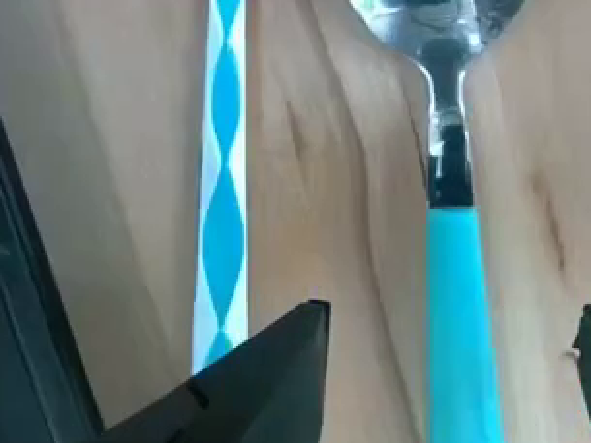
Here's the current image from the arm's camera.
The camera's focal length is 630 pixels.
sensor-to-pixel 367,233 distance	13.9 centimetres
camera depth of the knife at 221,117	13.3 centimetres
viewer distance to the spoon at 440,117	12.8 centimetres
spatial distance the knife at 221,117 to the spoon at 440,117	4.5 centimetres
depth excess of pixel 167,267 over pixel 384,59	2.3 centimetres
